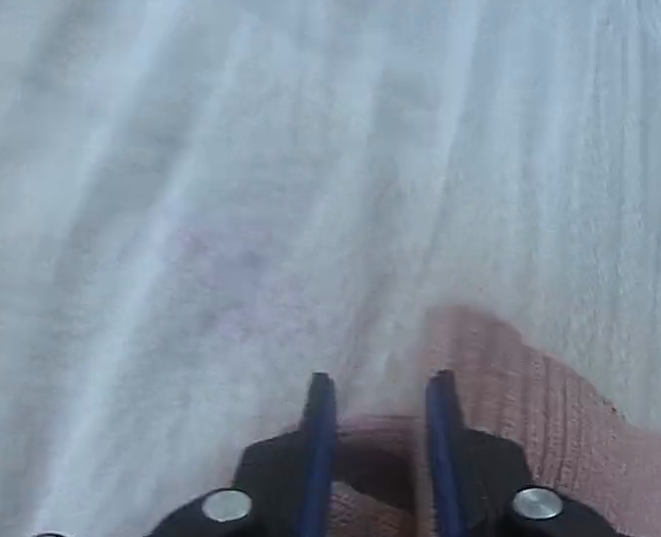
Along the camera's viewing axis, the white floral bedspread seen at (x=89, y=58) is 11.9 centimetres out.
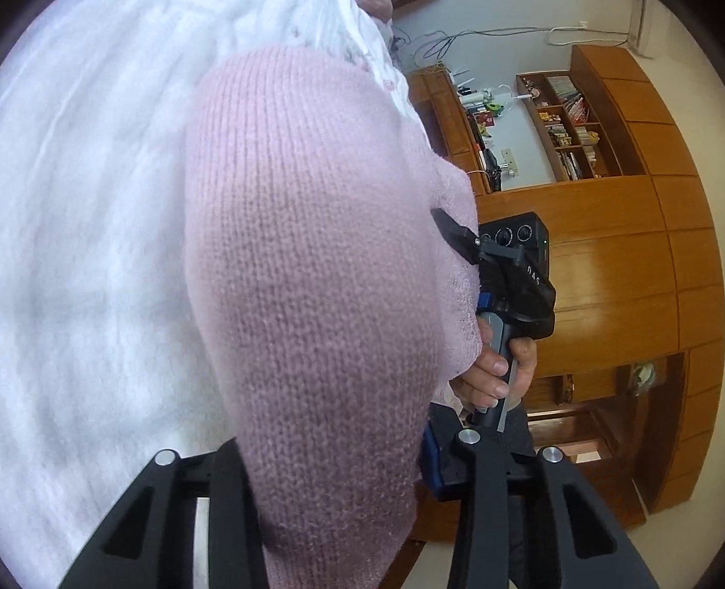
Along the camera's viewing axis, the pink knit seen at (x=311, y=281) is 6.6 centimetres out.
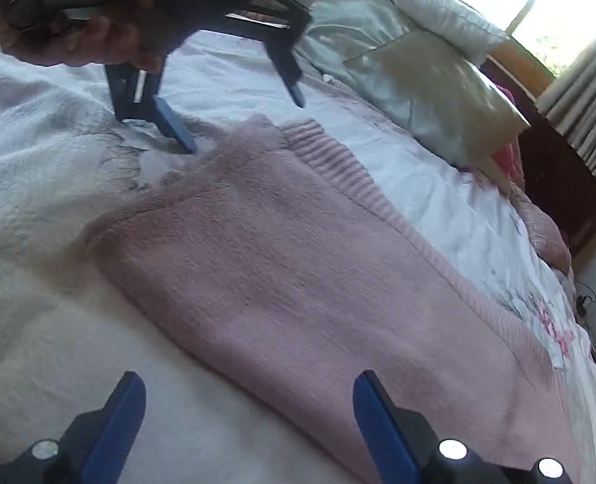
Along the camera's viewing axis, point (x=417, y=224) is 42.7 centimetres out.
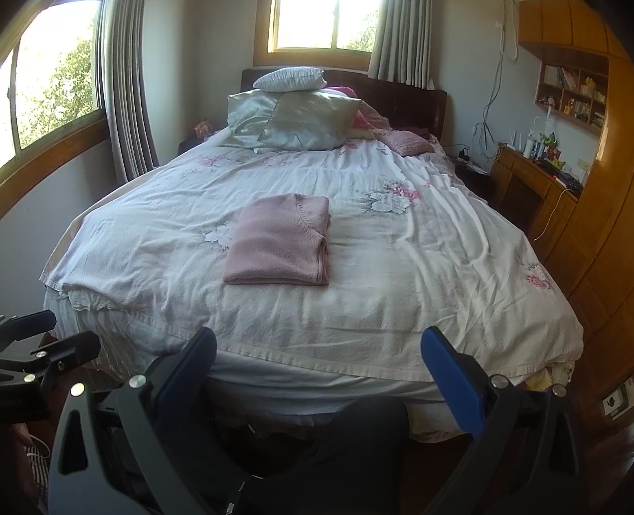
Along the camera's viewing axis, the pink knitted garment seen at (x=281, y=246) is 53.6 centimetres out.
